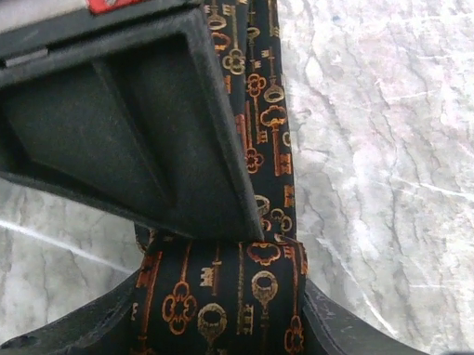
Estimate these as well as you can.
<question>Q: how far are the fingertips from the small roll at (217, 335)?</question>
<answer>2 inches.</answer>
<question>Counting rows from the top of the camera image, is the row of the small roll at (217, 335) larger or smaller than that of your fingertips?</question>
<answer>Larger.</answer>
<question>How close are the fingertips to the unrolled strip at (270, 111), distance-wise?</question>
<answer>3 inches.</answer>
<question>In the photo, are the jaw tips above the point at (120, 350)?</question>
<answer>Yes.</answer>
